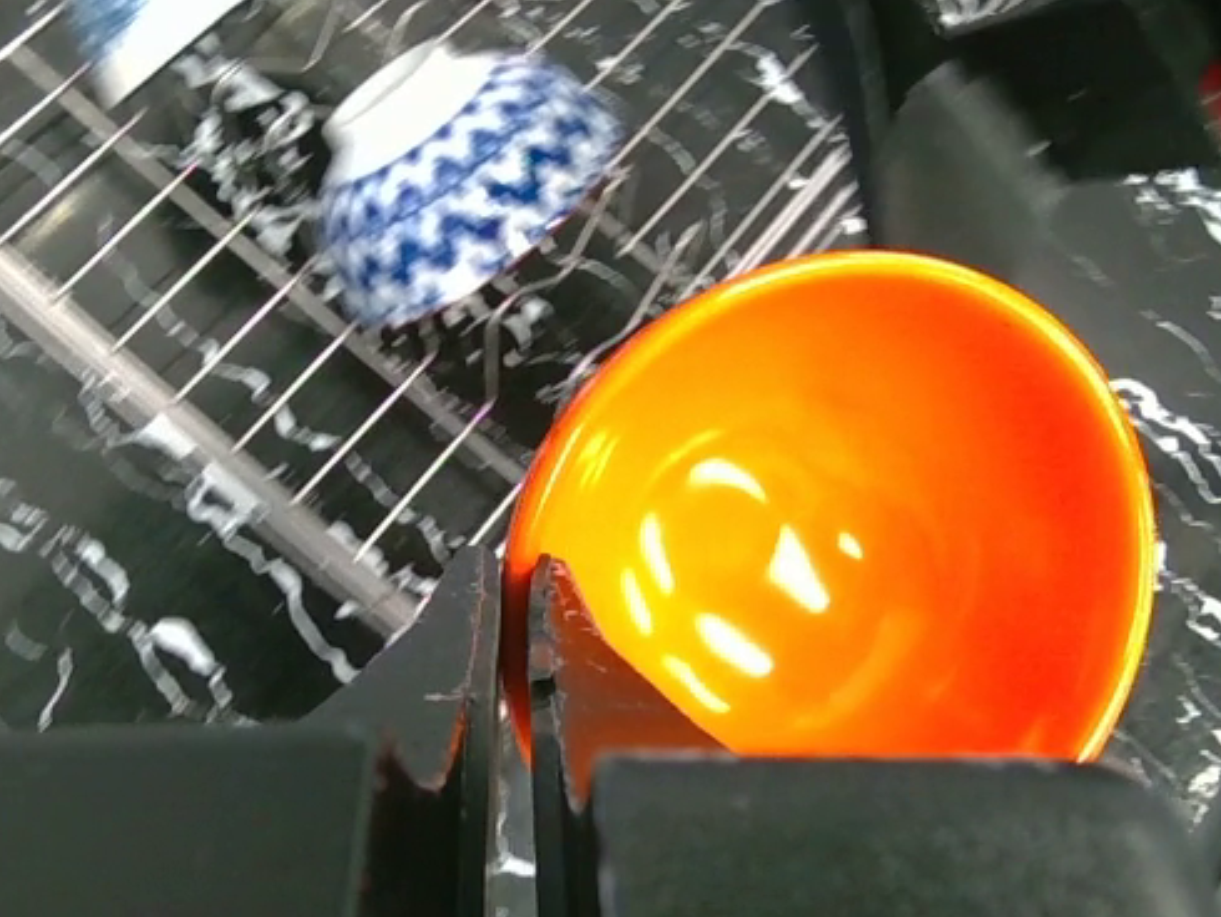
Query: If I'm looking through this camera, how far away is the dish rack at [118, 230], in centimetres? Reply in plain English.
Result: The distance from the camera to the dish rack at [118, 230] is 39.6 centimetres.
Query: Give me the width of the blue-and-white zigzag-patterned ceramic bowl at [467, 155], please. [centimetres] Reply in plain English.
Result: The width of the blue-and-white zigzag-patterned ceramic bowl at [467, 155] is 10.0 centimetres.
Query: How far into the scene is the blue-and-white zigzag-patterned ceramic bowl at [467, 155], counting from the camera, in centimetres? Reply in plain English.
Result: In this image, the depth of the blue-and-white zigzag-patterned ceramic bowl at [467, 155] is roughly 29.6 centimetres.
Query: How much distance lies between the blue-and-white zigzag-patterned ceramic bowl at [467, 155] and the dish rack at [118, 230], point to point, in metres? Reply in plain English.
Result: In the real scene, the blue-and-white zigzag-patterned ceramic bowl at [467, 155] and the dish rack at [118, 230] are separated by 0.180 metres, point to point.
